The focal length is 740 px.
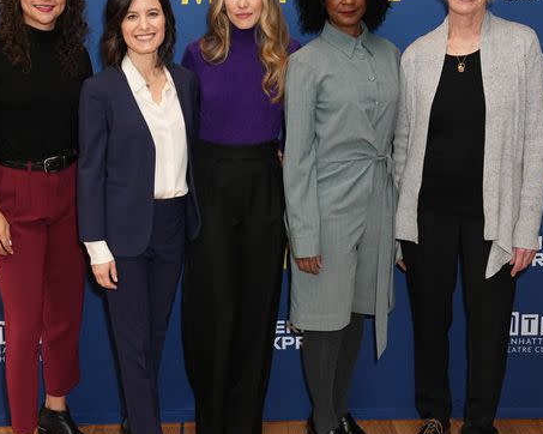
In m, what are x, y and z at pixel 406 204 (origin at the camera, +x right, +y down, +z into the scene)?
(0.44, -0.04, 2.44)

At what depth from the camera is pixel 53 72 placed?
2.23 meters

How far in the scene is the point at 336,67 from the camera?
226 centimetres

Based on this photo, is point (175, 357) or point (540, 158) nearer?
point (540, 158)

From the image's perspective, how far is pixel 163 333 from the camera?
2497 millimetres

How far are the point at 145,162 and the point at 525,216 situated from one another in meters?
1.19

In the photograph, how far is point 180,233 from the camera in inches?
93.4

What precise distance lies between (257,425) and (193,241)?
760mm

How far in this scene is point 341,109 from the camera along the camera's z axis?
226cm

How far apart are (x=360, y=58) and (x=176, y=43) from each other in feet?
2.48

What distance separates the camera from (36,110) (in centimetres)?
220

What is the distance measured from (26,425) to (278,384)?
1029 mm

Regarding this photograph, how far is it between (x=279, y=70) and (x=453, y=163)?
624mm

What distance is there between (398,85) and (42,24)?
111 centimetres

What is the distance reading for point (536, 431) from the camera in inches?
115

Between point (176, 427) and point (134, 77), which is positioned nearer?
point (134, 77)

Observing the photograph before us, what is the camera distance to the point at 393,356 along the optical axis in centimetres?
300

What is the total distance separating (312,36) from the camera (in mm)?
2697

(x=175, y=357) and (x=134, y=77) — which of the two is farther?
(x=175, y=357)

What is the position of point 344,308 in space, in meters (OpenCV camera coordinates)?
(0.24, 0.30, 2.43)

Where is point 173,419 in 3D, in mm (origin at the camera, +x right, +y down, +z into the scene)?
(-394, 809, 2975)
